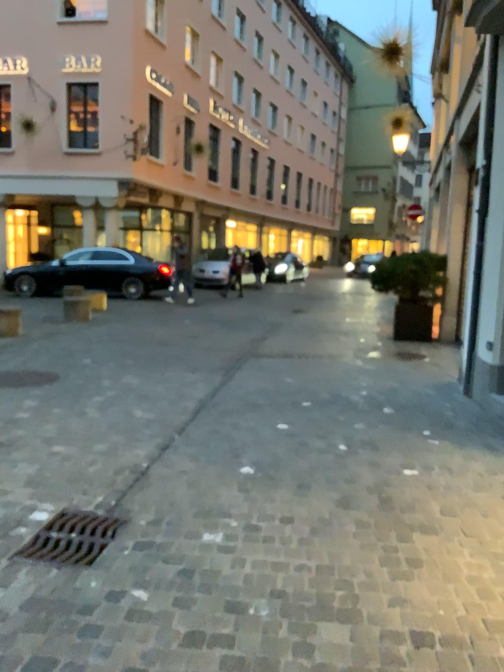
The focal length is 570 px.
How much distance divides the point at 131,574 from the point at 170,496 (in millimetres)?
760

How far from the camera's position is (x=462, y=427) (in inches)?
170

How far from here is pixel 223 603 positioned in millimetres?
2145

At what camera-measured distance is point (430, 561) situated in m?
2.45

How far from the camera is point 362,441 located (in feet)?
13.1

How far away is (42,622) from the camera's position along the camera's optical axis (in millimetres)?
2039

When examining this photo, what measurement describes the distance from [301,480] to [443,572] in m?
1.08

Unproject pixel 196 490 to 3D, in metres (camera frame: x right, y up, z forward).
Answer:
(-0.30, -0.91, 3.17)

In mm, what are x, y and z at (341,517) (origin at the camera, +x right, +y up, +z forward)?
(457, -954, 2865)

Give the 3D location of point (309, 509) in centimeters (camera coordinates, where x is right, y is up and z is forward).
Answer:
(31, -94, 295)

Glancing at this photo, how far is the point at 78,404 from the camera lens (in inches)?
185

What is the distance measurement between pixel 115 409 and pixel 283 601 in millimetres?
2809

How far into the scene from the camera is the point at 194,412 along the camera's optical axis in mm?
4699

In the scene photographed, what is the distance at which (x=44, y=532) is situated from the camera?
2.70 meters

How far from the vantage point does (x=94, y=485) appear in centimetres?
323

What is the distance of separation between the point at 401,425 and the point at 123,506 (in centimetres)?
230

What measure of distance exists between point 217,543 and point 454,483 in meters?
1.51
